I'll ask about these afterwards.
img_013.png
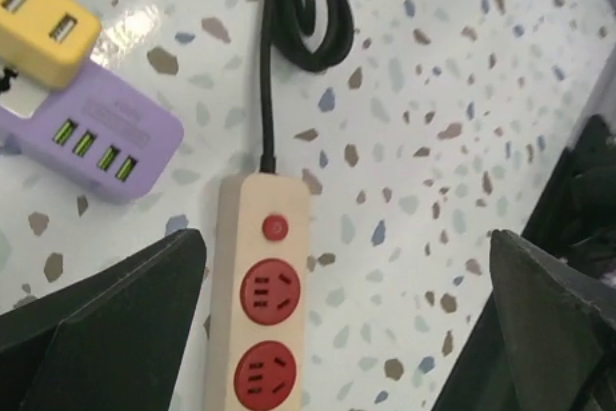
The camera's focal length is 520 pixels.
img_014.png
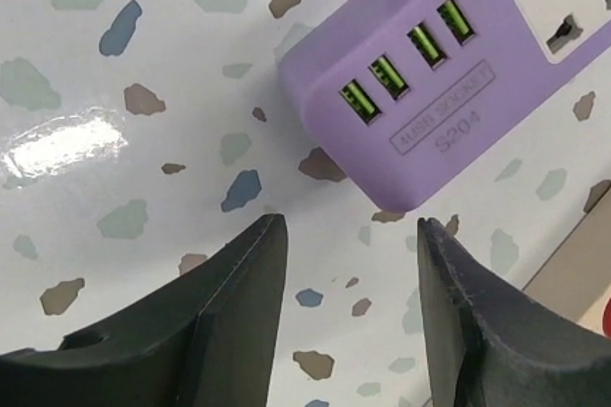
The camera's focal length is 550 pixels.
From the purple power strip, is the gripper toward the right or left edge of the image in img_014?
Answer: left
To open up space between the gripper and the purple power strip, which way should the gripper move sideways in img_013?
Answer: right
